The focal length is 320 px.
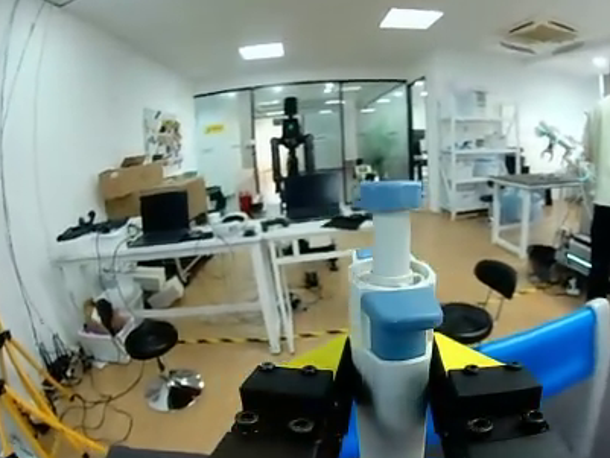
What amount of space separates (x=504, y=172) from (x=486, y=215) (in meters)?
0.76

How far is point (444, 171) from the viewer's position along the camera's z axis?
14.247ft

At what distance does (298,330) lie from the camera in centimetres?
211.7

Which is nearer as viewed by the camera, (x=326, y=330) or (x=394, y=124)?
(x=326, y=330)

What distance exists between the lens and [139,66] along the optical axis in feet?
10.71

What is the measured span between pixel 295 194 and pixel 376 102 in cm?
419.1

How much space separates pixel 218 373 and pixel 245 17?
327.0 cm

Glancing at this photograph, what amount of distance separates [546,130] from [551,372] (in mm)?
2750

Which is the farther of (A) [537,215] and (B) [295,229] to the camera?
(A) [537,215]

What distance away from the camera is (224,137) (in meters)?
5.59

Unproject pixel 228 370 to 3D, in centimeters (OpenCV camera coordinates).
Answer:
(-49.1, 82.5, 176.6)

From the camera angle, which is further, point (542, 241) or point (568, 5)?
point (542, 241)

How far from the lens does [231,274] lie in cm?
325.4

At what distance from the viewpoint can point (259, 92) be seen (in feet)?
17.86

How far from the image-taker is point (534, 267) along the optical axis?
81.59 inches

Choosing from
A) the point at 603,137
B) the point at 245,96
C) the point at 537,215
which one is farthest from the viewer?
the point at 245,96

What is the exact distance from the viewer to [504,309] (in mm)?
1878

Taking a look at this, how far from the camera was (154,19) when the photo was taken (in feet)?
8.17

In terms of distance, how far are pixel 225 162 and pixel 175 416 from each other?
15.865 feet

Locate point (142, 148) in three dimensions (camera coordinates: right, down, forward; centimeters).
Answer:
(-208.1, -93.8, 357.5)

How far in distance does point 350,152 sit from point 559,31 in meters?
4.01

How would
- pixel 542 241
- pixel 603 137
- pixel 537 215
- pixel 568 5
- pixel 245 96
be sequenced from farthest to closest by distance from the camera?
pixel 245 96 > pixel 537 215 > pixel 542 241 > pixel 568 5 > pixel 603 137

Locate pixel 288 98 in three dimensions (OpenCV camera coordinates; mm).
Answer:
(-214, -1281, 3034)
